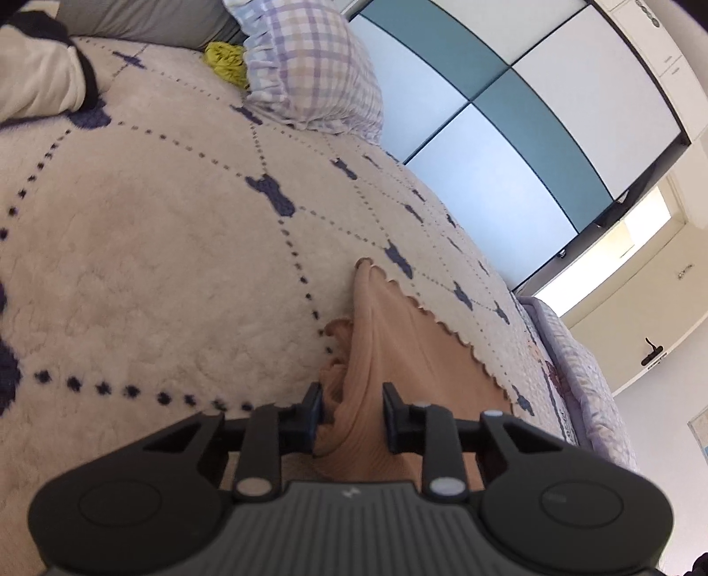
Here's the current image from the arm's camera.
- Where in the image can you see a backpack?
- There isn't a backpack in this view.
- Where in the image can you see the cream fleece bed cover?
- [155, 265]
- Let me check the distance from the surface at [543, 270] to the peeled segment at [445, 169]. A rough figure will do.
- I can't see the peeled segment here.
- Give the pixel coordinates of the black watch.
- I can't find the black watch in this picture.
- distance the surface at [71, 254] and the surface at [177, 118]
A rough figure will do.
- 23 centimeters.
